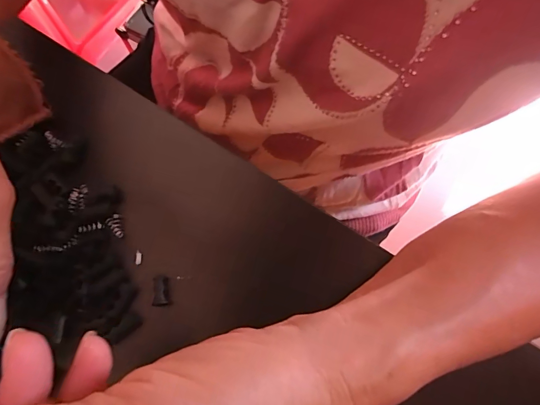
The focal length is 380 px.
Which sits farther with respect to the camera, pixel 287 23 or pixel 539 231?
pixel 287 23

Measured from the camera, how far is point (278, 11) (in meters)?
0.198

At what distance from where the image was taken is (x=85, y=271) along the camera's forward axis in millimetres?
212

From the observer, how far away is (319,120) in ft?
0.771

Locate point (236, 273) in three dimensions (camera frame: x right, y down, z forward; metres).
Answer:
(-0.034, 0.072, 0.386)

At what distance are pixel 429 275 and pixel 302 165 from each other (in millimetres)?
167

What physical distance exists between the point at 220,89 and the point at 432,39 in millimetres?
159

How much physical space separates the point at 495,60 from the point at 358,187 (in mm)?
173

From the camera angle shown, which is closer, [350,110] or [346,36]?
[346,36]

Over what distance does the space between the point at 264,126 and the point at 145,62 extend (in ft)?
1.177

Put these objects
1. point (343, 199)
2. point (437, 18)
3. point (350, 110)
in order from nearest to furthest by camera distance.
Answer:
point (437, 18), point (350, 110), point (343, 199)

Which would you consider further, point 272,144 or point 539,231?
point 272,144

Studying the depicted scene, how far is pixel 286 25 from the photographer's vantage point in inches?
7.86

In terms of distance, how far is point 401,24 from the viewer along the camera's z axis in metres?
0.170

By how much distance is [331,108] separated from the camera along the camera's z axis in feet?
0.719

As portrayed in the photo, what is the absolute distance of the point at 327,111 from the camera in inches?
8.76

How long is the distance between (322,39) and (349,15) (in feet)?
0.061

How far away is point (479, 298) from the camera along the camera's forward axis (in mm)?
151

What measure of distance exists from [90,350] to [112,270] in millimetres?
82

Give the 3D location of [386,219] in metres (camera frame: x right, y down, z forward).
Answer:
(0.120, 0.018, 0.390)

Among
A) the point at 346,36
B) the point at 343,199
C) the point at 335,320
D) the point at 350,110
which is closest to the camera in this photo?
the point at 335,320

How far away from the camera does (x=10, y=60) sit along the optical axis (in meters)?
0.257

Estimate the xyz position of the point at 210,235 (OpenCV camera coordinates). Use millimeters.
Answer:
(-62, 35, 392)
